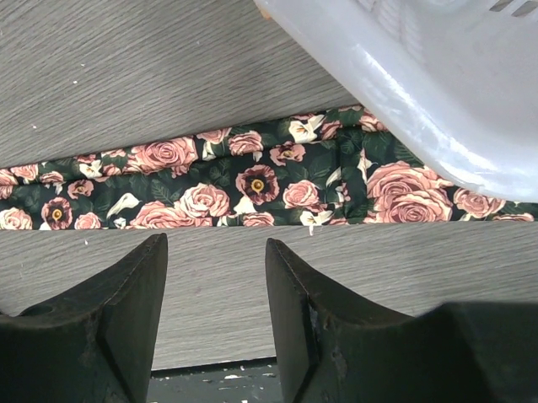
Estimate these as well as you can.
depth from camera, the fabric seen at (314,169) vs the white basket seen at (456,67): farther
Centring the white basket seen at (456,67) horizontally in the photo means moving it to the left.
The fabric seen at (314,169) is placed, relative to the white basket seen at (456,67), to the left in this shot.
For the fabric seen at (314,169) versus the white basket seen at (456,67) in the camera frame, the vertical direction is down.
